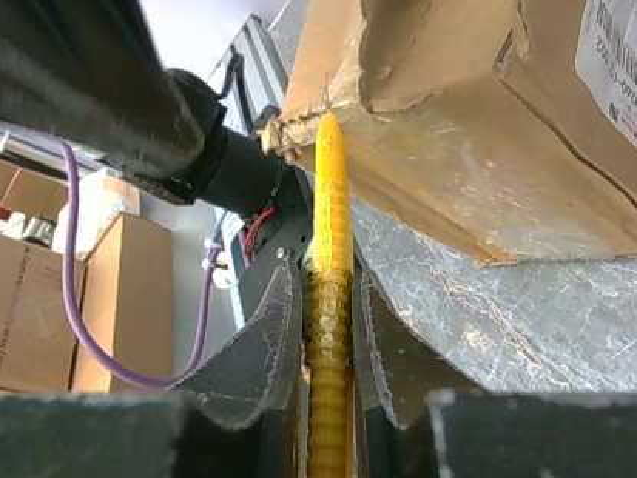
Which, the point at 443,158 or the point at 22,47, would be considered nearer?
the point at 22,47

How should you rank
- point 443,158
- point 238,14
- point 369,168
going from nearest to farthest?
point 443,158 < point 369,168 < point 238,14

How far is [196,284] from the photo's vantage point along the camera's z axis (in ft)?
1.910

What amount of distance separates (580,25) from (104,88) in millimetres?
138

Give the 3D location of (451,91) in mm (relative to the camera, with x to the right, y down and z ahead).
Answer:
(38, -42, 169)

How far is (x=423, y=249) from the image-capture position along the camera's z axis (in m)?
0.354

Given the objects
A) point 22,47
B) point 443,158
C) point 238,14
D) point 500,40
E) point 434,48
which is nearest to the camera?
point 22,47

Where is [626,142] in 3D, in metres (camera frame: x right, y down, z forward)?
(0.102, -0.032, 0.194)

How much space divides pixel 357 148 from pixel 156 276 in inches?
17.21

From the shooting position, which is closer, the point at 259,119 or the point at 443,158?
the point at 443,158

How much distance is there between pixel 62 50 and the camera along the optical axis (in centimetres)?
14.5

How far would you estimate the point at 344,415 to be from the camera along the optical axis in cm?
11.2

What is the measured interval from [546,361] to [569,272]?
4.2 cm

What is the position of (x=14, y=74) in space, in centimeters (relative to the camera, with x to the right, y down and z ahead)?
(-6.9, -3.8, 13.8)

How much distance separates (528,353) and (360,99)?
0.500 feet

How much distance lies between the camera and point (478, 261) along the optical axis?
0.300m

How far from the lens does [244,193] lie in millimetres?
482

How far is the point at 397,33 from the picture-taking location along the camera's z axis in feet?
0.653

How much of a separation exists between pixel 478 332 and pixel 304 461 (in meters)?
0.215

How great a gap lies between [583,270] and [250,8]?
58.5 cm

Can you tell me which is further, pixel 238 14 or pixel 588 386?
pixel 238 14

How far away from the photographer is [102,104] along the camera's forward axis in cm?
15.1

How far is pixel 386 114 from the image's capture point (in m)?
0.191
